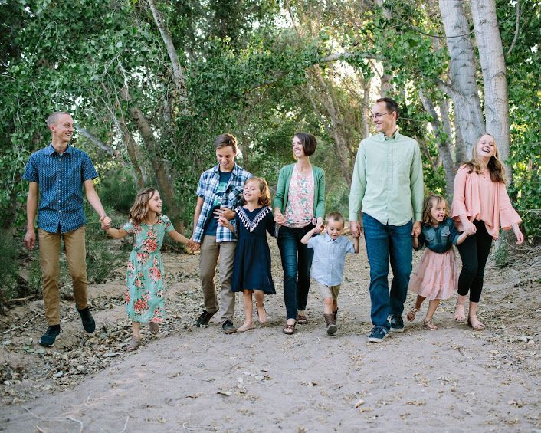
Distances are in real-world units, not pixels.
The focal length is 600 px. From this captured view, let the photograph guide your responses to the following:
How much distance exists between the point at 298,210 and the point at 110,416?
110 inches

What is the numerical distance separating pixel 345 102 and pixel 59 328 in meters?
15.4

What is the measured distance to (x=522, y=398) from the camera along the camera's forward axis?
13.1 ft

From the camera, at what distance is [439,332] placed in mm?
5695

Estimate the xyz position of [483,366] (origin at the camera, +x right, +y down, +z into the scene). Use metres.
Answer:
(1.67, 1.17, 4.70)

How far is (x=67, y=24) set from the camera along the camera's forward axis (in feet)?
29.0

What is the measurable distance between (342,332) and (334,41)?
14.0 m

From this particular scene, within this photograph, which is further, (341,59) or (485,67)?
(341,59)

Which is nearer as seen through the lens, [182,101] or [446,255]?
[446,255]

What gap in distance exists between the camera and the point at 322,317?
278 inches

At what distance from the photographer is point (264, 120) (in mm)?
19172

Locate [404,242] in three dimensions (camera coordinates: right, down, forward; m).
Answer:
(1.21, 0.23, 5.42)

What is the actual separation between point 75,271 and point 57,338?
83 centimetres

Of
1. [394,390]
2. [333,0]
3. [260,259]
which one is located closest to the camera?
[394,390]

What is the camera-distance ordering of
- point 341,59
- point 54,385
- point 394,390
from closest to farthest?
point 394,390 → point 54,385 → point 341,59

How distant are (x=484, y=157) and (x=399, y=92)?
5.05 m

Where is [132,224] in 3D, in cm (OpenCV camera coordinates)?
(-134, 8, 581)

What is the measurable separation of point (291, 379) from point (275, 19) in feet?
45.4

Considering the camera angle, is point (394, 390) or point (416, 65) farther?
point (416, 65)

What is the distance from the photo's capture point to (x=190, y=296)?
9.16m

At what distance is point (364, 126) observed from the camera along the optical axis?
19.6m

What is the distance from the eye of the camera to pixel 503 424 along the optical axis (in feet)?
11.8

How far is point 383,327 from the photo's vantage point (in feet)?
18.1
